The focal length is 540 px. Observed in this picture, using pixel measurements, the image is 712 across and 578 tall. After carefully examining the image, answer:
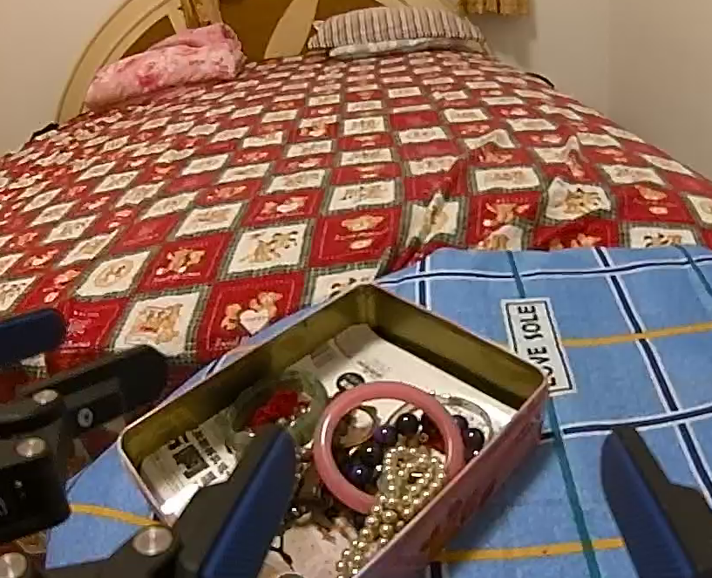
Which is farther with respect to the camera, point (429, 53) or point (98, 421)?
point (429, 53)

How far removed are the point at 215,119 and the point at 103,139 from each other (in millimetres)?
386

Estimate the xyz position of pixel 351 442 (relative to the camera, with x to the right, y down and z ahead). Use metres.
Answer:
(-0.004, 0.085, 0.289)

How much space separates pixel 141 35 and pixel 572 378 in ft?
7.63

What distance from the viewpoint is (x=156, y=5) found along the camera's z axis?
1961 millimetres

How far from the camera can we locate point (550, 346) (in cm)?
35.1

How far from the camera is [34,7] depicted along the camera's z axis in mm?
1903

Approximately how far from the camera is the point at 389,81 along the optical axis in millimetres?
1357

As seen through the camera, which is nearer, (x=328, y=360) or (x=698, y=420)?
(x=698, y=420)

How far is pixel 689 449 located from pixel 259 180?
654 millimetres

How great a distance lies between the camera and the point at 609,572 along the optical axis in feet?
0.69

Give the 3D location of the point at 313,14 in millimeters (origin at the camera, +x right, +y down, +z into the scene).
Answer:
(-214, -1146, 2035)

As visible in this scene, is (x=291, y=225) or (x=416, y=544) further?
(x=291, y=225)

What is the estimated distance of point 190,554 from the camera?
0.259ft

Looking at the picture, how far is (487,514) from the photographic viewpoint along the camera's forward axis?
25.6 cm

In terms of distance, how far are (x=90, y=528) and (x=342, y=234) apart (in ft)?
1.23

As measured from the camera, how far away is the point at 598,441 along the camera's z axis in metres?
0.28

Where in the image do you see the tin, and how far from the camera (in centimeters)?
(457,350), 33.1 centimeters
